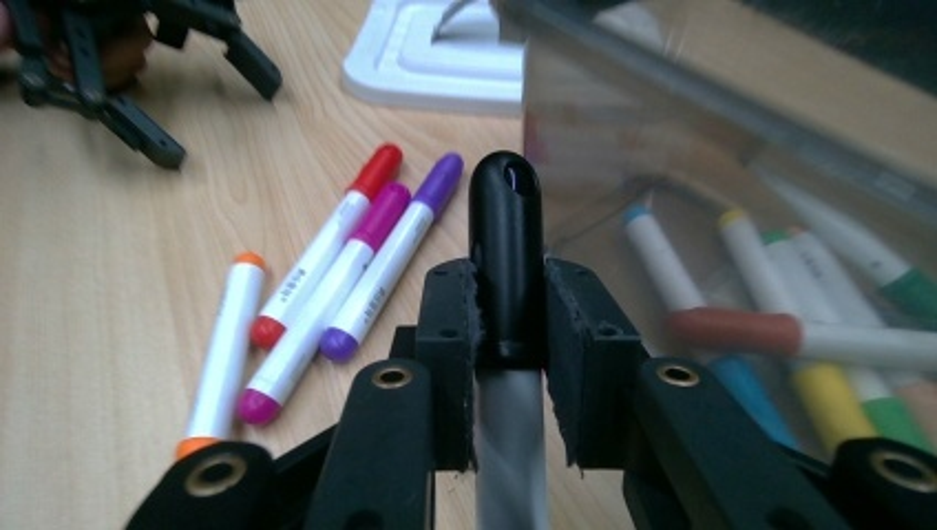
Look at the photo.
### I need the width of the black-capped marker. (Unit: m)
approximately 0.016 m

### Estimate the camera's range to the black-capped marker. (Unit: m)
approximately 0.107 m

